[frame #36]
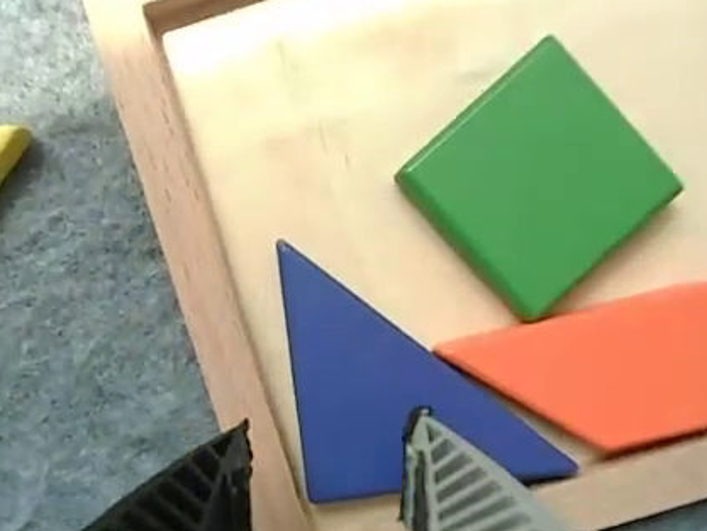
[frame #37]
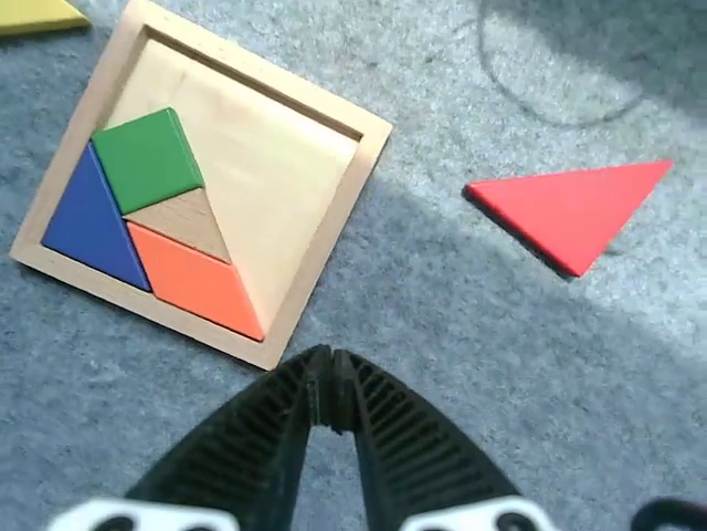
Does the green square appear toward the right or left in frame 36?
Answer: Right.
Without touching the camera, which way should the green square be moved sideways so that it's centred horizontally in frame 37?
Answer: Right.
